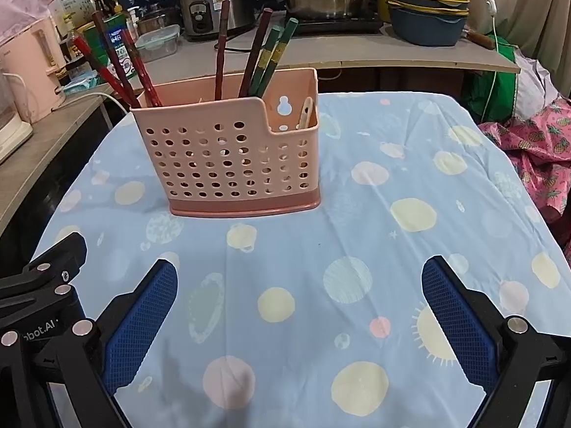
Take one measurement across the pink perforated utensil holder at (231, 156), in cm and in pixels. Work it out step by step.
Actual size: about 15.6 cm
Edges: (223, 77), (234, 217)
Apparent size = sqrt((234 - 223)^2 + (217 - 77)^2) = 140 px
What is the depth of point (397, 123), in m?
0.472
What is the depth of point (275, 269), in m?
0.288
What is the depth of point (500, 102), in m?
0.758
